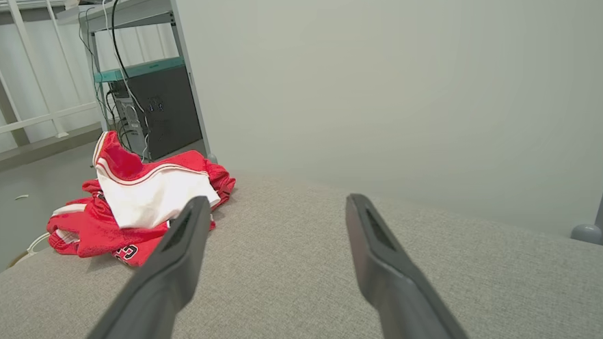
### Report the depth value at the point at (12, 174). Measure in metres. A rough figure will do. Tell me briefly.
The range from the camera to the point at (12, 174) is 1.89 m.

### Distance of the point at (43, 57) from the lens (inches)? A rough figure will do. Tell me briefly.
The point at (43, 57) lies at roughly 83 in from the camera.

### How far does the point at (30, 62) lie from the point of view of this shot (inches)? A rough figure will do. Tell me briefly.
The point at (30, 62) is at a depth of 79 in.

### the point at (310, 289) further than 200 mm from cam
Yes

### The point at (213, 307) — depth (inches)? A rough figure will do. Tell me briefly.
The point at (213, 307) has a depth from the camera of 11 in.

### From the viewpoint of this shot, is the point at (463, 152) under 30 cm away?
No

